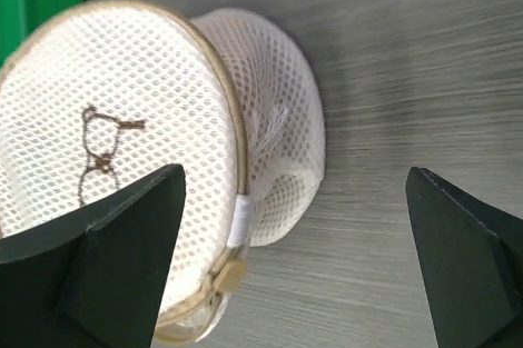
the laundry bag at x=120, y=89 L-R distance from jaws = 9 centimeters left.
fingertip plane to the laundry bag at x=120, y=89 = 6 centimeters.
